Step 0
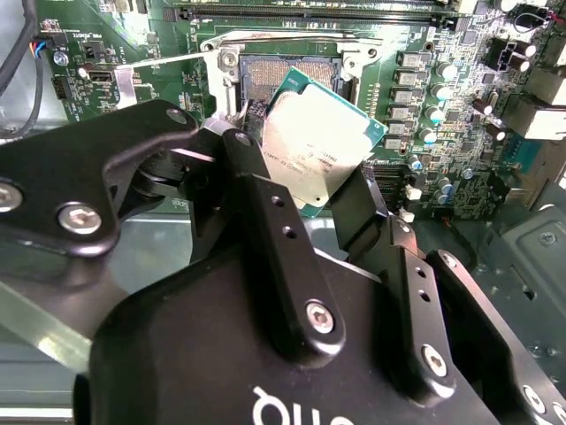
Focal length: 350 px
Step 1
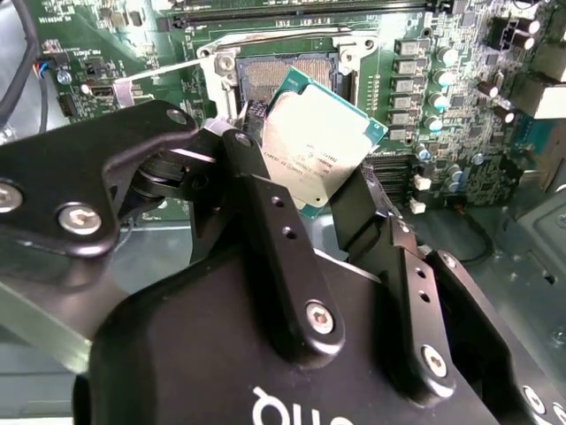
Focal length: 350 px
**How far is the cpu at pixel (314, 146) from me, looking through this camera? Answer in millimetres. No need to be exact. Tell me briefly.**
Somewhere near 146 mm.

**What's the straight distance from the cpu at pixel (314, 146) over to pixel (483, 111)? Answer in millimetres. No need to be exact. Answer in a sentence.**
I get 144 mm.

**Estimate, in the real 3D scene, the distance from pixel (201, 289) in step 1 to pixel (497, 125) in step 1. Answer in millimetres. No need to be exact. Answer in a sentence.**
That's roughly 237 mm.

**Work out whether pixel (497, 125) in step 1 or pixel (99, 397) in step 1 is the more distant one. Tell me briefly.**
Farther: pixel (497, 125) in step 1

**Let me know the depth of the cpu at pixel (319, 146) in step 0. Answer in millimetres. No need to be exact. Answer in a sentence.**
The camera is 146 mm from the cpu at pixel (319, 146) in step 0.

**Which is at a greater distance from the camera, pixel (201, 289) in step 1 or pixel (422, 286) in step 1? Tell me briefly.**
Pixel (422, 286) in step 1, I'd say.

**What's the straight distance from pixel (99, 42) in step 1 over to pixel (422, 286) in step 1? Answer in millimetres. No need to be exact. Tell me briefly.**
Around 212 mm, point to point.

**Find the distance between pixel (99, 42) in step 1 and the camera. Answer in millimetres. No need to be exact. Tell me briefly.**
199 mm, roughly.

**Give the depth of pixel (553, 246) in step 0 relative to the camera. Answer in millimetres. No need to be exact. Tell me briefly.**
Maybe 194 mm.

